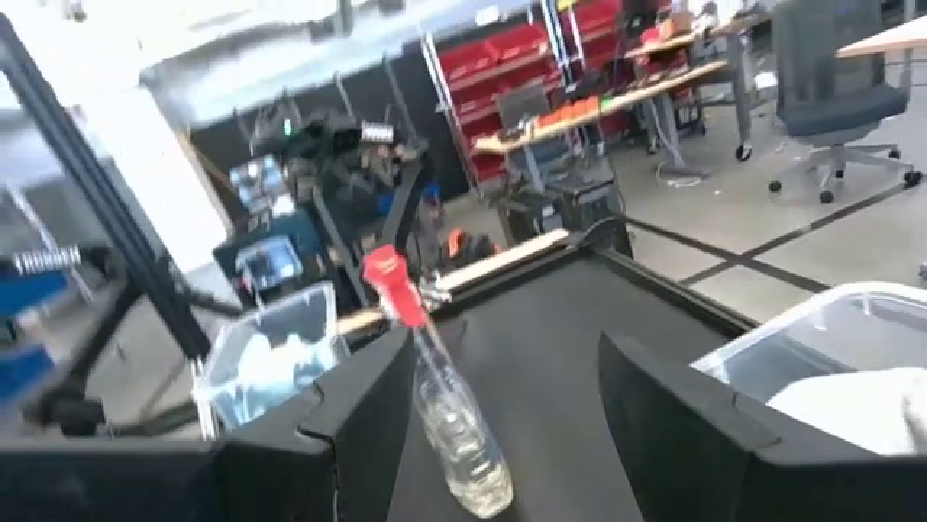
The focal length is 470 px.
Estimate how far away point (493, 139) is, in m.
3.49
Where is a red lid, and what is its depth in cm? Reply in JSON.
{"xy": [384, 263], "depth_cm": 37.2}
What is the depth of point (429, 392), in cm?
38.9
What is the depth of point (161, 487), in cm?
3.5
